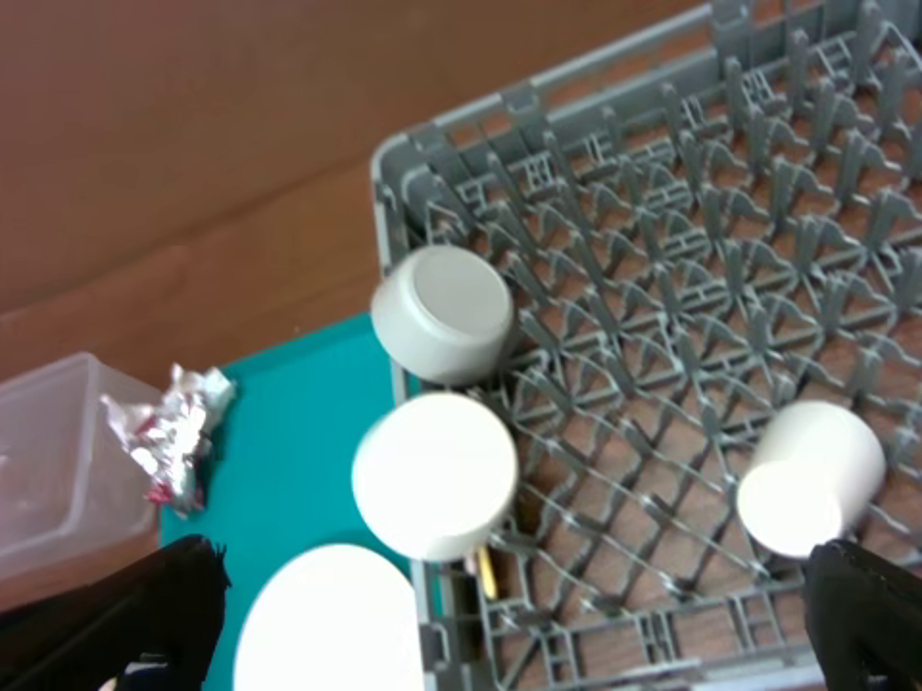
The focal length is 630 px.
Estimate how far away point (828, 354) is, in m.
0.468
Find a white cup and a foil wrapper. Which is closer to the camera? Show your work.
White cup: pixel (811, 482), depth ≈ 33.8 cm
Foil wrapper: pixel (162, 430), depth ≈ 60.8 cm
Comparison: 33.8 < 60.8
Closer: white cup
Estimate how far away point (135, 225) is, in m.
0.787
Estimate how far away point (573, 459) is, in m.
0.449
